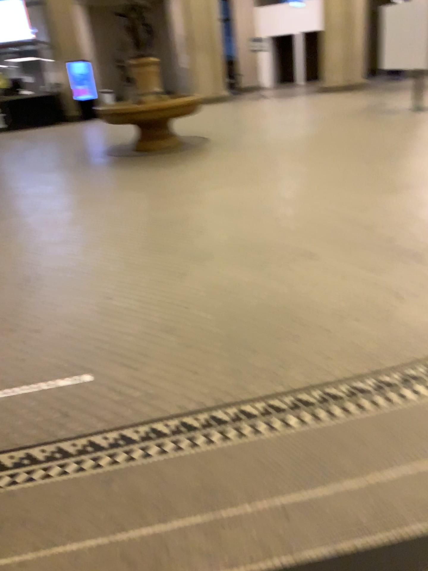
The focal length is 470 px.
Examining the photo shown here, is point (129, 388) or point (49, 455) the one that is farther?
point (129, 388)

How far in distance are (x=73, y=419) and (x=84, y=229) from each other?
275cm

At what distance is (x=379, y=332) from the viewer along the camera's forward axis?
2402mm

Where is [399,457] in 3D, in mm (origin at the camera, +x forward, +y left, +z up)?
(1661, -659, -630)

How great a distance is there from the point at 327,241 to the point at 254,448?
2.17 meters

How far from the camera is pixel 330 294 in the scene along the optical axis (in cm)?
281

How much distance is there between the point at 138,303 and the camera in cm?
296

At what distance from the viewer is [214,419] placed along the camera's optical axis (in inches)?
75.6

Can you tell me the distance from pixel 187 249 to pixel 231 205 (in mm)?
1190

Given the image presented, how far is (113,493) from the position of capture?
1644 mm

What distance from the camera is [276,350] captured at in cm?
234

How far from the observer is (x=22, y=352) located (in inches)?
101

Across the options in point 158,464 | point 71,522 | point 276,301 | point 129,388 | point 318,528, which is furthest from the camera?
point 276,301

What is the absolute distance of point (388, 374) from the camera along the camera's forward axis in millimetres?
2047

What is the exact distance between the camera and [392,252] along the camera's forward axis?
3.31 m

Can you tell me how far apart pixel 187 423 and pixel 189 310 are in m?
0.98

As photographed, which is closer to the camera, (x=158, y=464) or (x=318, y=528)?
(x=318, y=528)

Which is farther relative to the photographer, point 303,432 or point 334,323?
point 334,323

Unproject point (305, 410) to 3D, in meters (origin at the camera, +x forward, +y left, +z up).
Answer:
(1.90, -0.38, -0.53)

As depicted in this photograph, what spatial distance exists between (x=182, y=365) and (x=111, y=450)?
0.60 metres

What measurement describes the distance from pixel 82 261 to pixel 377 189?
117 inches

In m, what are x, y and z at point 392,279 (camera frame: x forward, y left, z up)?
(2.93, -1.12, 0.00)

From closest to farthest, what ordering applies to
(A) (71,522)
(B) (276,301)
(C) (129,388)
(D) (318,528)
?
1. (D) (318,528)
2. (A) (71,522)
3. (C) (129,388)
4. (B) (276,301)
